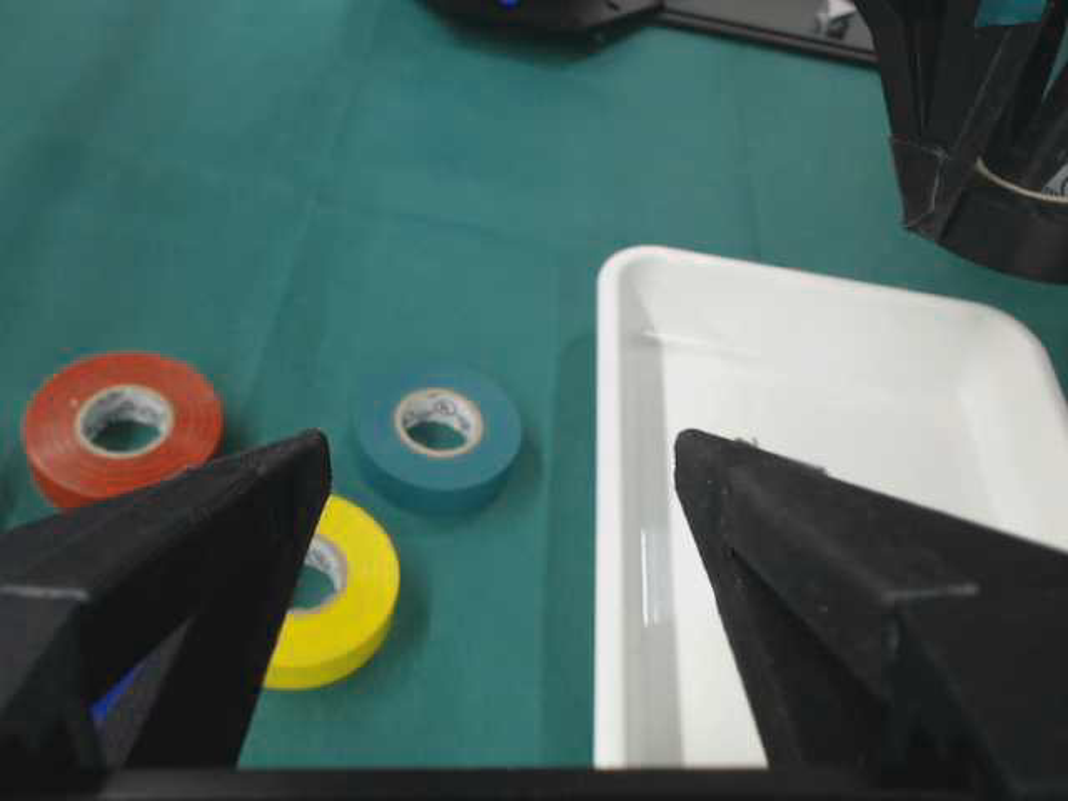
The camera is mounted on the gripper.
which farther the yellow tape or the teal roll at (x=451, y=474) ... The teal roll.
